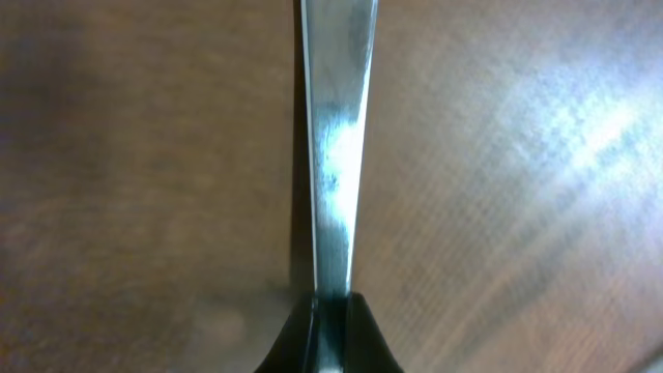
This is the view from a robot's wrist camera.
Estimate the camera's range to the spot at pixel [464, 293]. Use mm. 92 mm, roughly.
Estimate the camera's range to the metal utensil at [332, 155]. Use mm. 75 mm, roughly.
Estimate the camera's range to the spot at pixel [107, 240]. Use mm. 84 mm, roughly.
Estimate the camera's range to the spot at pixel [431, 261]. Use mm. 89 mm, roughly.
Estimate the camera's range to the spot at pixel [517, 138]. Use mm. 83 mm, roughly.
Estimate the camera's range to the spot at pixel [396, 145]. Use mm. 82 mm, roughly.
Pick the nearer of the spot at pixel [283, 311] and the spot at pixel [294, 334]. The nearer one is the spot at pixel [294, 334].
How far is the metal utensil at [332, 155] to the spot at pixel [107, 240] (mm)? Roughly 61 mm.
